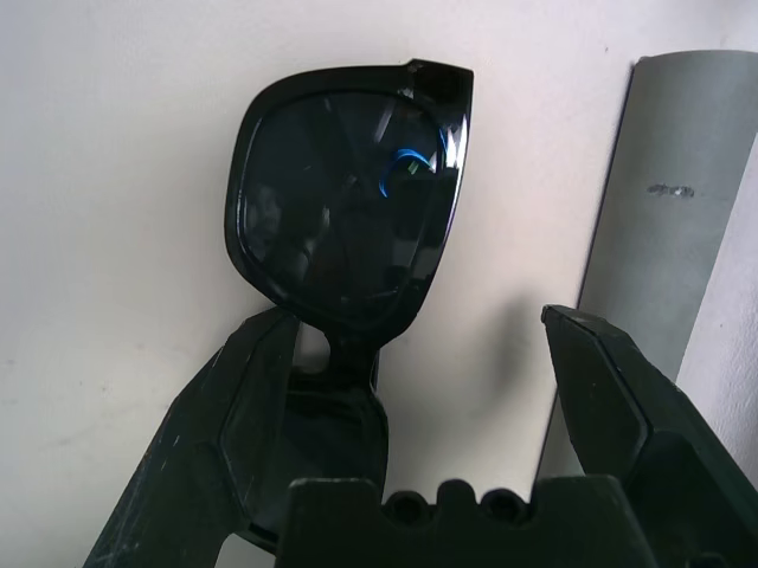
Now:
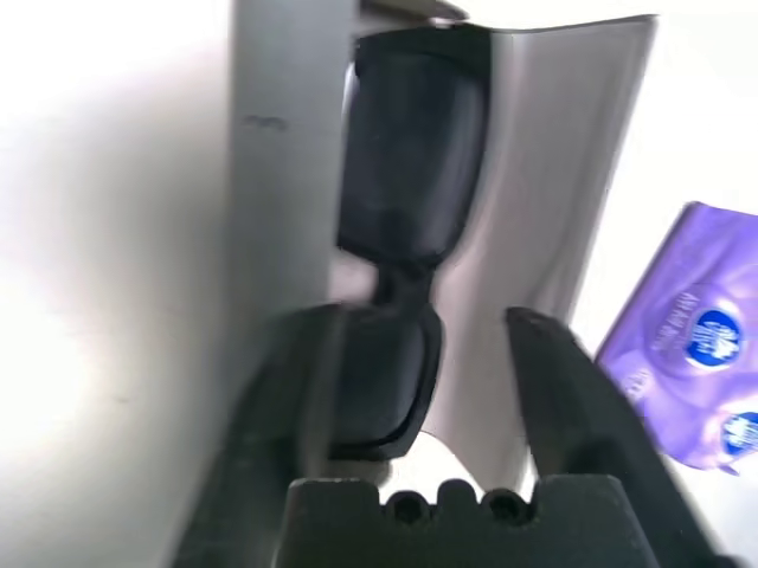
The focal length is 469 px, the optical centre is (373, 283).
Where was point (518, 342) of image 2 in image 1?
on the gripper
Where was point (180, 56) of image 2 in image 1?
[588, 138]
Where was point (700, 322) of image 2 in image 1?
out of view
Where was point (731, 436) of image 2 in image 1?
out of view
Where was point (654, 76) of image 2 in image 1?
out of view
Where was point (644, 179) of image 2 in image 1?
out of view
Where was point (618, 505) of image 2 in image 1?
on the gripper
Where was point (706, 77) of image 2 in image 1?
out of view
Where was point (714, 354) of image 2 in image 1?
out of view
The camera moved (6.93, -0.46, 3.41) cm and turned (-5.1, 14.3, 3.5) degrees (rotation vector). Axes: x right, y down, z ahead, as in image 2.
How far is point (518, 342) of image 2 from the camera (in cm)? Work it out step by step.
In image 1: it moves with the camera, so can't triangulate
Depth by eye ≈ 11.2 cm
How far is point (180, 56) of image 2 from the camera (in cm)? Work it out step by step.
In image 1: (588, 138)
Lens distortion: small
With the camera's turn undone = (588, 138) rotated by (5.1, -14.3, -3.5) degrees = (453, 95)
Shift in x = 453 - 180 = 273 px
Pixels from centre = 453 - 373 = 80 px
Depth = (focal length · move right - pixels from centre · move ahead) / shift = (469 · 6.93 - 80 · 3.41) / 273 = (3250.17 - 272.8) / 273 = 2977.37 / 273 = 10.9 cm
